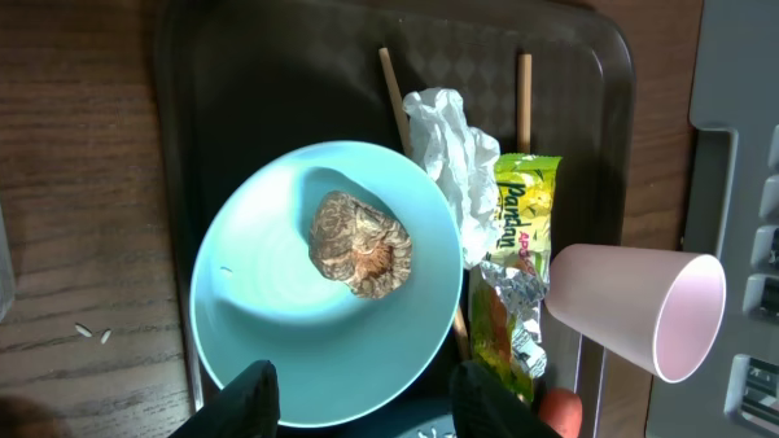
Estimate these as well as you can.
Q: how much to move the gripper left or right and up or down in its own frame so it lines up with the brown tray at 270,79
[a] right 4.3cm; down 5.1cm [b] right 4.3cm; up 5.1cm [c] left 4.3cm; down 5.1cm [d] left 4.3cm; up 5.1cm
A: d
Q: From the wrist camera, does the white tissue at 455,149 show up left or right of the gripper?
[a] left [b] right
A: b
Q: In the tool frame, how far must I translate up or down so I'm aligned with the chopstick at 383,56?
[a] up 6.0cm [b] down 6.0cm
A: a
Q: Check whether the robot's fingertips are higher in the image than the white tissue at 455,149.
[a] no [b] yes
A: a
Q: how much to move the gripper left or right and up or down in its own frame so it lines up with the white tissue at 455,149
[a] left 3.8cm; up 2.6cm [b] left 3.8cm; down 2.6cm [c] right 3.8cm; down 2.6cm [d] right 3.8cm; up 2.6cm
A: d
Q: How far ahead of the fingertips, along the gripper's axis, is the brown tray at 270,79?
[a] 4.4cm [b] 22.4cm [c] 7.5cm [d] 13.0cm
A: d
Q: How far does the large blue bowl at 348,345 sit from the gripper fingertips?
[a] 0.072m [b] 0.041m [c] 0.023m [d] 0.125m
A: d
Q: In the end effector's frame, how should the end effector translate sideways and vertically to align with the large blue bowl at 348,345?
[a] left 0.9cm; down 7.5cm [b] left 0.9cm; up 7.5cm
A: a
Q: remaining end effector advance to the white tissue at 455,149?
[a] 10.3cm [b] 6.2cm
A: a
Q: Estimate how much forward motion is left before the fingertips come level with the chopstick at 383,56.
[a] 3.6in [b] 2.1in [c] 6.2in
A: c
